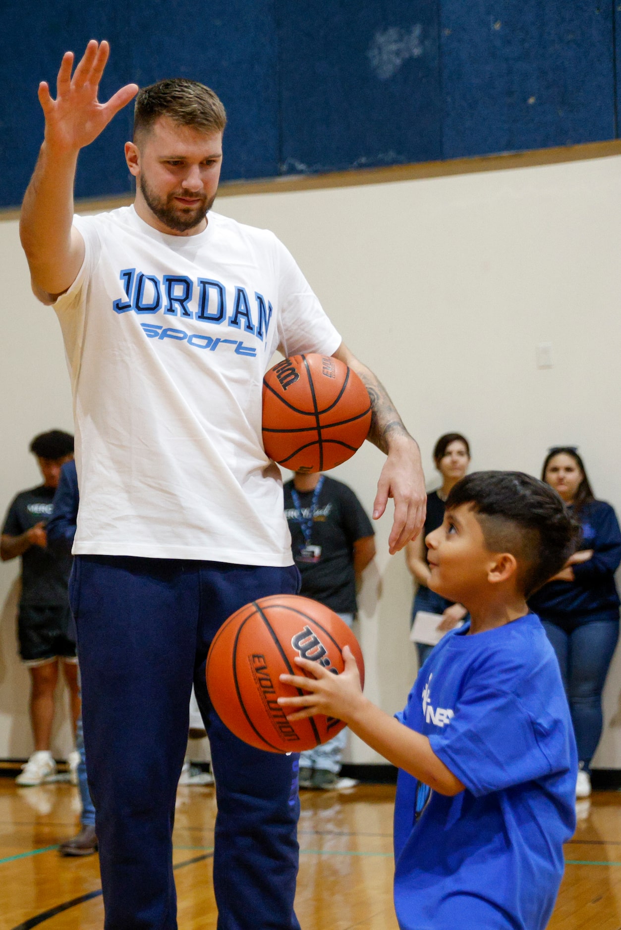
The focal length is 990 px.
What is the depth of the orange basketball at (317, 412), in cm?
225.4
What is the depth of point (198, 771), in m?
6.246
